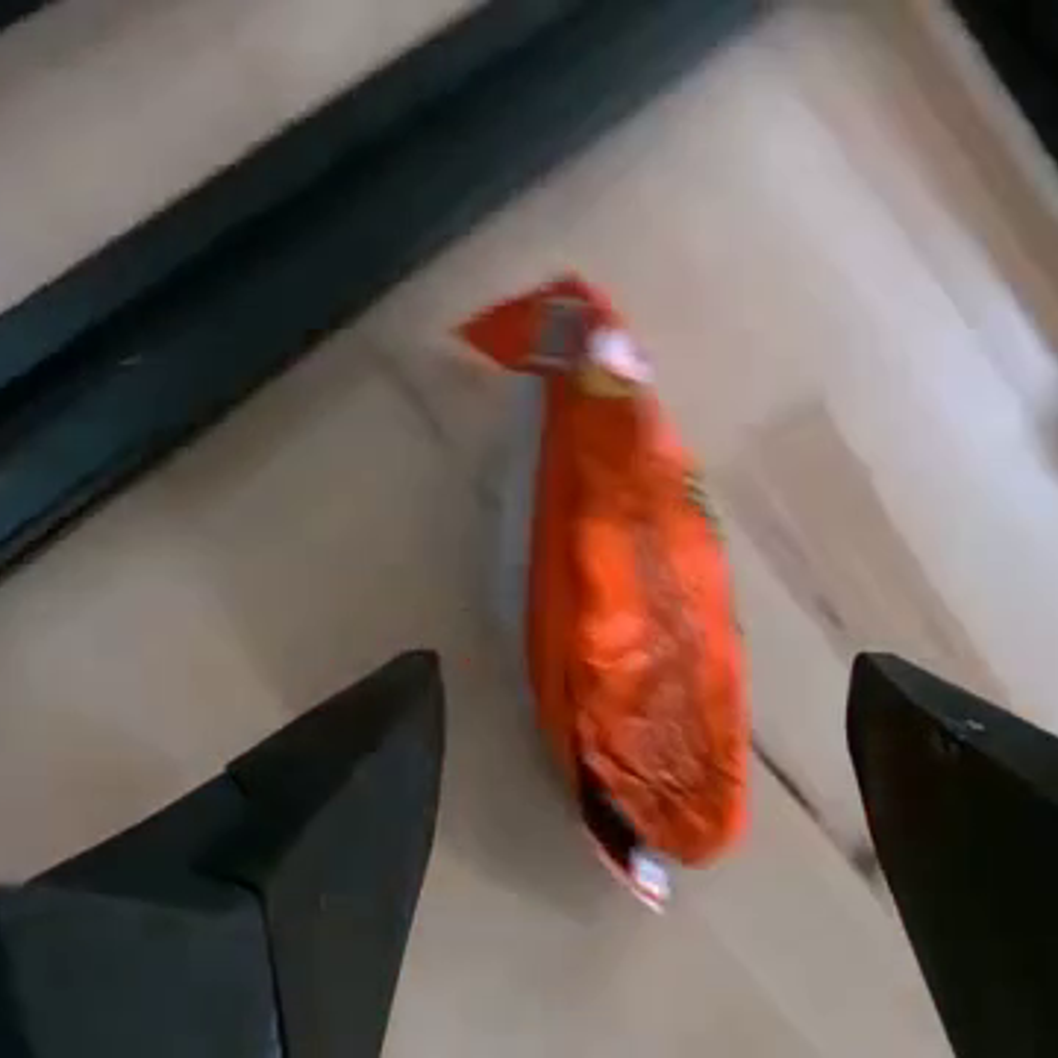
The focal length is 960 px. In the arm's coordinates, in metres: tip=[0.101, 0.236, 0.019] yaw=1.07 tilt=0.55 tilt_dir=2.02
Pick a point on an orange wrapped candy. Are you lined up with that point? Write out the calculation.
Orange wrapped candy: at (639, 633)
Spot straight below the gripper: (623, 696)
Gap right in the image: about 0.002 m
Gap up in the image: about 0.008 m
Image right, in the arm's axes = (cos(yaw), sin(yaw)) = (cos(1.07), sin(1.07)) = (0.480, 0.877)
Image up, in the arm's axes = (-sin(yaw), cos(yaw)) = (-0.877, 0.480)
Move = gap right * image right + gap up * image up = 0.002 * (0.480, 0.877) + 0.008 * (-0.877, 0.480) = (-0.006, 0.006) m
Target = tip + move = (0.101, 0.236) + (-0.006, 0.006) = (0.095, 0.242) m
Length of the move = sqrt((-0.006)^2 + 0.006^2) = 0.008 m
Lined up (within 0.02 m)? 0.008 < 0.02, so yes
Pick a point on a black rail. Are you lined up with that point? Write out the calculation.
Black rail: at (213, 263)
Spot straight below the gripper: (623, 696)
Gap right in the image: about -0.050 m
Gap up in the image: about 0.056 m
Image right, in the arm's axes = (cos(yaw), sin(yaw)) = (cos(1.07), sin(1.07)) = (0.480, 0.877)
Image up, in the arm's axes = (-sin(yaw), cos(yaw)) = (-0.877, 0.480)
Move = gap right * image right + gap up * image up = -0.050 * (0.480, 0.877) + 0.056 * (-0.877, 0.480) = (-0.073, -0.017) m
Target = tip + move = (0.101, 0.236) + (-0.073, -0.017) = (0.028, 0.219) m
Length of the move = sqrt((-0.073)^2 + (-0.017)^2) = 0.075 m
Lined up (within 0.02 m)? 0.075 >= 0.02, so no
